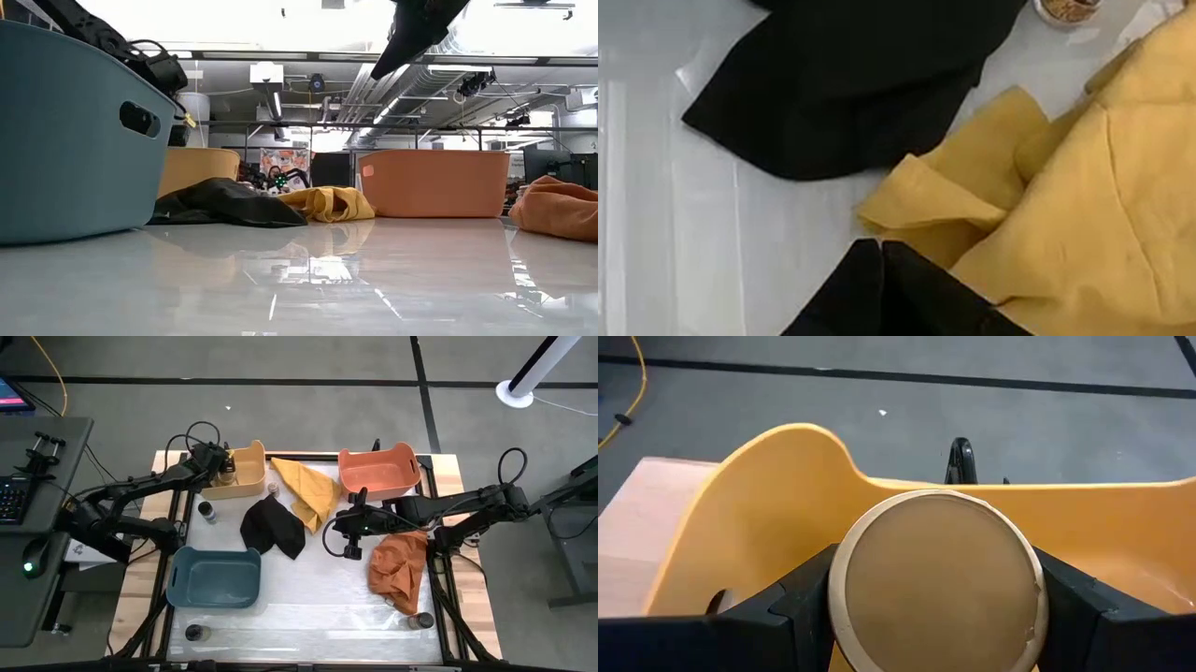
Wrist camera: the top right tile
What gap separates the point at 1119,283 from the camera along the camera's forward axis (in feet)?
0.92

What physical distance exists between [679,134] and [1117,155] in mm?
240

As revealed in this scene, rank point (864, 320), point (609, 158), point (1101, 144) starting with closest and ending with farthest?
point (864, 320)
point (609, 158)
point (1101, 144)

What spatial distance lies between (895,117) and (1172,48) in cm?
18.6

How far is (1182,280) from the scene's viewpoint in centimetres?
29.5

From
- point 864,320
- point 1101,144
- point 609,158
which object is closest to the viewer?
point 864,320

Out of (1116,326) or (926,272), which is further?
(1116,326)

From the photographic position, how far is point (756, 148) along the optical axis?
29.9cm

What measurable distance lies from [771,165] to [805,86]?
0.154ft

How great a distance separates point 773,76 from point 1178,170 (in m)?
0.23

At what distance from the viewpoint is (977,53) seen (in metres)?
0.34

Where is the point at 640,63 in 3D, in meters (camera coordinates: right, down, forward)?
(-0.148, -0.060, 0.305)

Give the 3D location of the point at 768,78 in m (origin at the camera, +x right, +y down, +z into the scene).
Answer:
(-0.070, -0.048, 0.293)

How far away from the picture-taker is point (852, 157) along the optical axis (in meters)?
0.31

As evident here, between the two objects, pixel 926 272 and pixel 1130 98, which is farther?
pixel 1130 98

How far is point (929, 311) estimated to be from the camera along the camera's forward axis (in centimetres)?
7.5

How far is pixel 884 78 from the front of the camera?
317mm

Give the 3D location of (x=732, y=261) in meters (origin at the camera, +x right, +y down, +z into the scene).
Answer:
(-0.086, 0.049, 0.281)

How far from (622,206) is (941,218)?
0.537 ft

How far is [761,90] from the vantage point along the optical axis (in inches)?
11.54

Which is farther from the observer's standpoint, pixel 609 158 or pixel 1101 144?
pixel 1101 144

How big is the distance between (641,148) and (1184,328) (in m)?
0.29

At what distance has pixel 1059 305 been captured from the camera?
0.28 metres
